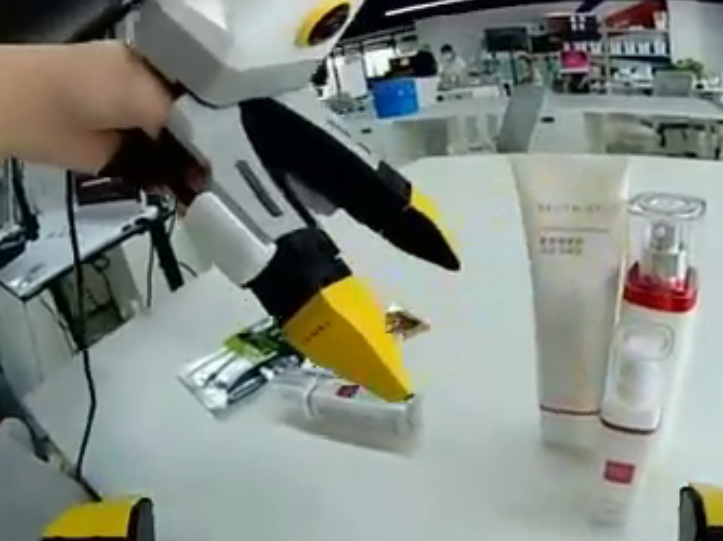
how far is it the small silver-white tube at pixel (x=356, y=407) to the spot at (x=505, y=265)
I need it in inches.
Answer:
11.8 in
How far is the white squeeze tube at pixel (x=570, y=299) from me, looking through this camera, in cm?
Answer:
22.1 cm
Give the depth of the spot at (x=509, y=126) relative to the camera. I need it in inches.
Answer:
82.1 in
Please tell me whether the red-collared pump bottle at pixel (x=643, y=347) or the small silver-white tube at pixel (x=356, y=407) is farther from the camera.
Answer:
the small silver-white tube
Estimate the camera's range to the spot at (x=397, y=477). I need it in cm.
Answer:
27.4 cm
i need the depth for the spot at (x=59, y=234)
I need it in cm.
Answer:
74.4 cm
